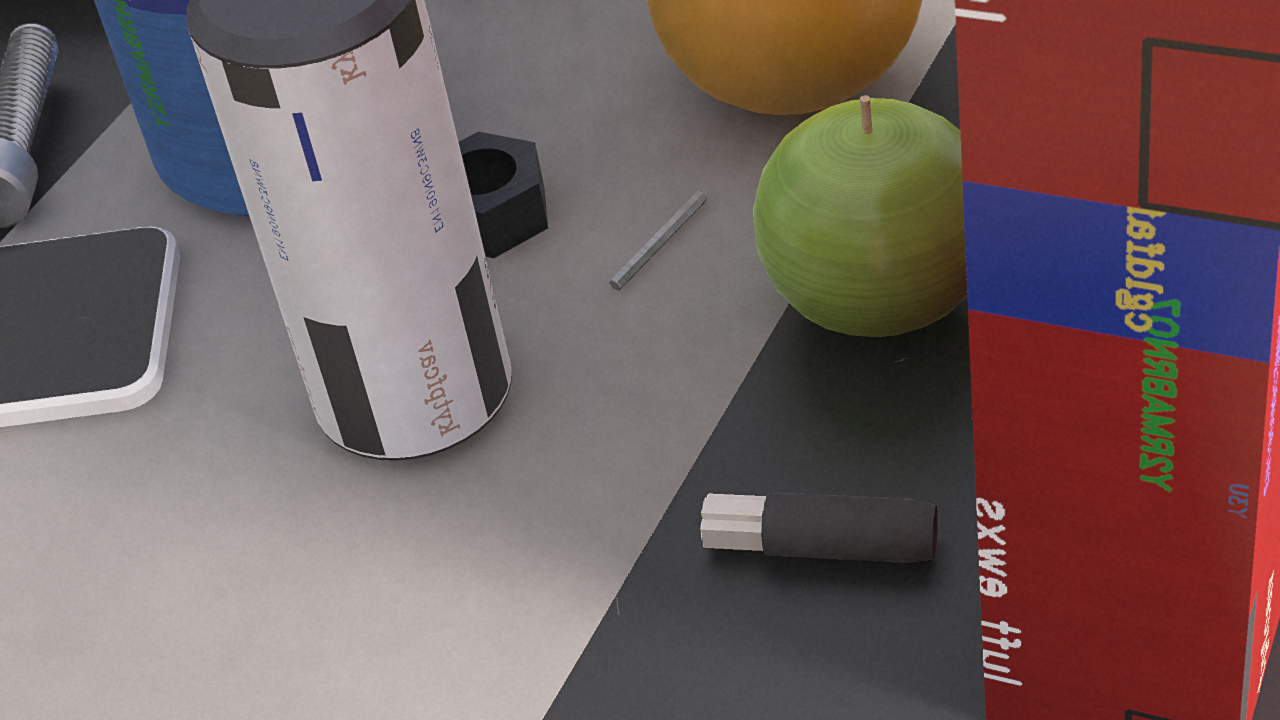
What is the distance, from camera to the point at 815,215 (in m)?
0.563

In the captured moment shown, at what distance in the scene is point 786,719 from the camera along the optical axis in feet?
1.689

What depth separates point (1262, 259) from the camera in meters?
0.386

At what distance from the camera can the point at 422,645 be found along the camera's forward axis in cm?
54.4

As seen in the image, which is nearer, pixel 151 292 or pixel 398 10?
pixel 398 10

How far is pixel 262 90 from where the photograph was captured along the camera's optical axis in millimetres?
503

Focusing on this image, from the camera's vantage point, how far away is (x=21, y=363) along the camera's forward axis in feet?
2.045

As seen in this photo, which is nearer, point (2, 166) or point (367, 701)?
point (367, 701)

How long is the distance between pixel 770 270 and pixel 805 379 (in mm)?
31

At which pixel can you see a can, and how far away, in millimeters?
(360, 214), 527 millimeters

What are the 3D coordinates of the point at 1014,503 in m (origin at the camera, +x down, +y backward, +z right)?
(0.028, -0.453, 0.074)

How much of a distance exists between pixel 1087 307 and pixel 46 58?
41.5 cm

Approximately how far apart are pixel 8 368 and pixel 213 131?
8.6 cm

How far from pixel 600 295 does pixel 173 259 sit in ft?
0.409

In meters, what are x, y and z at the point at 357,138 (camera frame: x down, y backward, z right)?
(-0.050, -0.513, -0.063)

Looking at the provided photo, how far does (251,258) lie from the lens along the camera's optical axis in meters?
0.656

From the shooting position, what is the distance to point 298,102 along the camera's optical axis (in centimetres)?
50.4
